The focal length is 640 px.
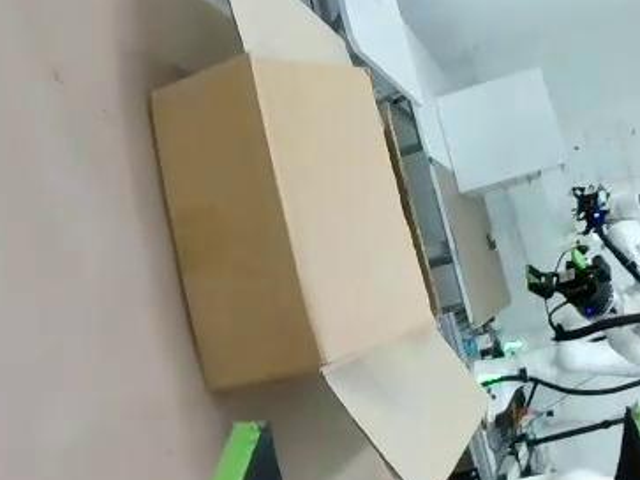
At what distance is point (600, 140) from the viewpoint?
9.969 ft

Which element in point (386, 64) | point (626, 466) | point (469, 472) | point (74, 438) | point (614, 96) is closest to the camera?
point (626, 466)

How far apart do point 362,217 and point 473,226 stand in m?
2.063

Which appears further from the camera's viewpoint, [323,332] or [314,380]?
[314,380]

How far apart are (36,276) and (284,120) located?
220 mm

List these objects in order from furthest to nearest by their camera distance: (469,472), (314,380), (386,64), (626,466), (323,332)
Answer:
(469,472), (386,64), (314,380), (323,332), (626,466)

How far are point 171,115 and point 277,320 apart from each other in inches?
7.43

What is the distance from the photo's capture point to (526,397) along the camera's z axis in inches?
96.19

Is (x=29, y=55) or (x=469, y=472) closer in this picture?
(x=29, y=55)

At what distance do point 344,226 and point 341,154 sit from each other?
6.1 cm

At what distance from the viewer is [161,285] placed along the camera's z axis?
1.563 feet

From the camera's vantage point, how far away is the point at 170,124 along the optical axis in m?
0.511

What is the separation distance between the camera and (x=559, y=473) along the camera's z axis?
37.29 inches

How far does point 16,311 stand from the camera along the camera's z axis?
343 millimetres

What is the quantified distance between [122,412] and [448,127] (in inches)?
83.61

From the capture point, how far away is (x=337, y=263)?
0.485m

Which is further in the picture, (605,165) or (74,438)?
(605,165)

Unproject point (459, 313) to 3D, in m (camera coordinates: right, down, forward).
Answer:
(0.463, 0.247, 2.097)

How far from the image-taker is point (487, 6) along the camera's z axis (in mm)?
2726

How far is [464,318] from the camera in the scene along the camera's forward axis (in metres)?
2.084

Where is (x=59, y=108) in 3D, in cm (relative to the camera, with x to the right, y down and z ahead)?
(-18.3, -9.0, 41.5)

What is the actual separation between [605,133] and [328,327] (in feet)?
9.876

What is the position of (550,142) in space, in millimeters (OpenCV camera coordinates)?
(855, -367, 2253)
